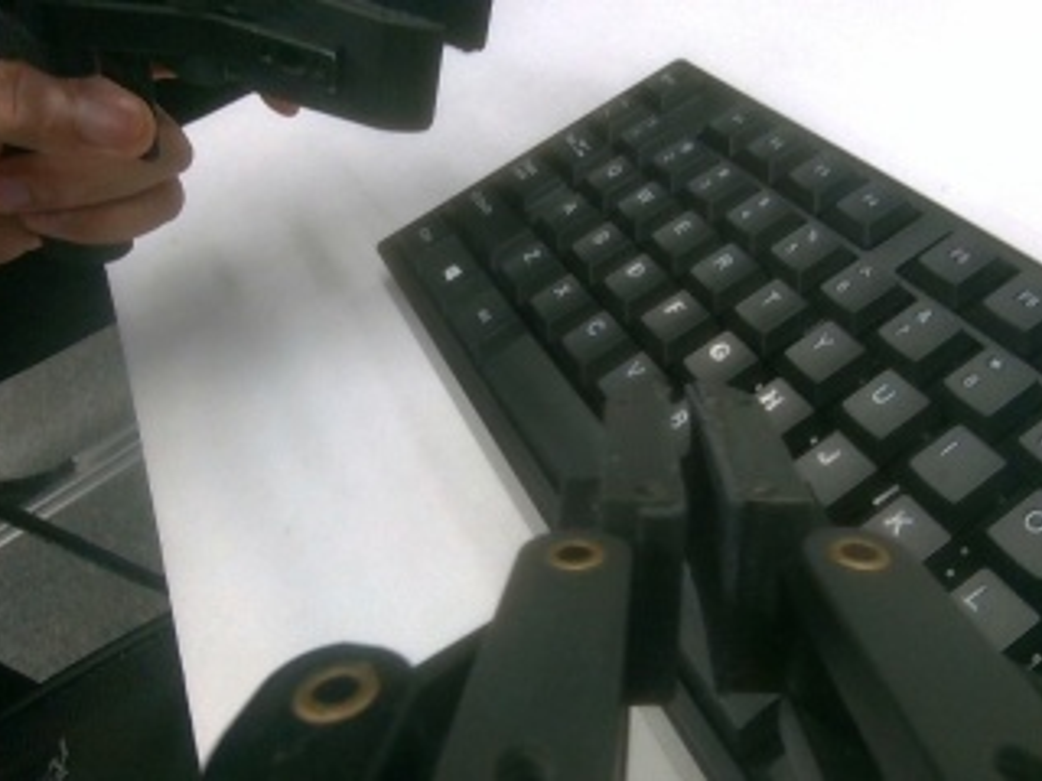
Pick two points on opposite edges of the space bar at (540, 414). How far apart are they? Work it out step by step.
True size ≈ 1.8 cm
Edges: (514, 431), (575, 394)
Apparent size = sqrt((575 - 514)^2 + (431 - 394)^2) = 71 px
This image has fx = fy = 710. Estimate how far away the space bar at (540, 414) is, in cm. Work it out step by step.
Distance from the camera = focal length * true size / apparent size = 710 * 1.8 / 71 = 18.0 cm
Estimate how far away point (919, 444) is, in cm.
14.3
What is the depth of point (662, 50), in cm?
29.1
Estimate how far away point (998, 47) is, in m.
0.243
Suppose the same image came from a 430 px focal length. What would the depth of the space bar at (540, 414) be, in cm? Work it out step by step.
Distance from the camera = focal length * true size / apparent size = 430 * 1.8 / 71 = 10.9 cm
